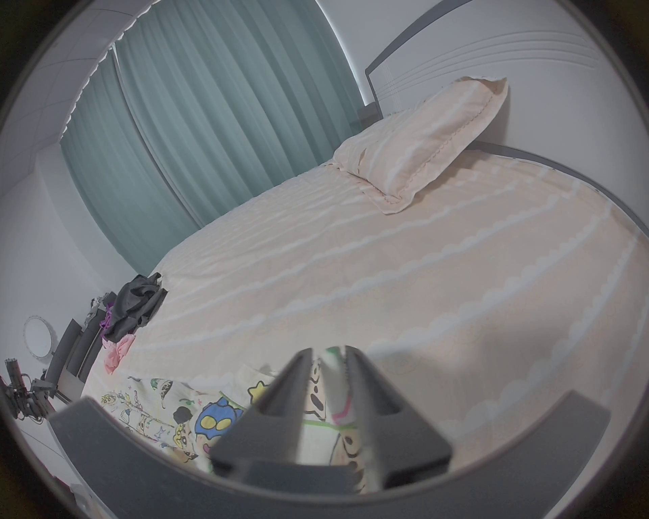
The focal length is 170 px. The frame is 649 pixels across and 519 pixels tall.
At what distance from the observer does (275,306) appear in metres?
0.224

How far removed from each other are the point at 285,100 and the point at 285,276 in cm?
139.9

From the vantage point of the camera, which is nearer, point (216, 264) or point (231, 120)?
point (216, 264)

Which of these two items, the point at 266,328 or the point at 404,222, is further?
the point at 404,222

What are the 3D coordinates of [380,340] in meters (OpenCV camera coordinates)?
(0.049, 0.071, 0.141)

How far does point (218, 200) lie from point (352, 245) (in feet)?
5.115

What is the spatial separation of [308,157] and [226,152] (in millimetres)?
669

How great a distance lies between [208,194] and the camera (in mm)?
1314

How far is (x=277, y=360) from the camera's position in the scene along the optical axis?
0.162 m

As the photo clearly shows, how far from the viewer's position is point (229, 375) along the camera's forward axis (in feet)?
0.542

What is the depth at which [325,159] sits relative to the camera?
51.89 inches

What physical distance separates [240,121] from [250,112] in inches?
4.07

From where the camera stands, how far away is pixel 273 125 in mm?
1082

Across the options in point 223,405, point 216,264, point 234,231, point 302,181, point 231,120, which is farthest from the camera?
point 231,120

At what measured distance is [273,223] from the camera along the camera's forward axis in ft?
1.564

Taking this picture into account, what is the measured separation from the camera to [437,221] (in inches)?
8.85

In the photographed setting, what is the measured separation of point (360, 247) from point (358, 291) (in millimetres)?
79

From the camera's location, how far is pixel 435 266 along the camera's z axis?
173mm

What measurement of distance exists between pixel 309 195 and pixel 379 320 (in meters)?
0.477

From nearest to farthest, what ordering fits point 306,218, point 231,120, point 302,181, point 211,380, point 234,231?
point 211,380, point 306,218, point 234,231, point 302,181, point 231,120

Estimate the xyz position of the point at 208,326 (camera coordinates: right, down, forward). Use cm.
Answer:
(-19.6, 11.3, 24.9)

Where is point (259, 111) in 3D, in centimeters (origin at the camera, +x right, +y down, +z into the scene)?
(-47.8, -109.0, 100.3)

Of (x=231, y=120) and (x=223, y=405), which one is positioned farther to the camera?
(x=231, y=120)
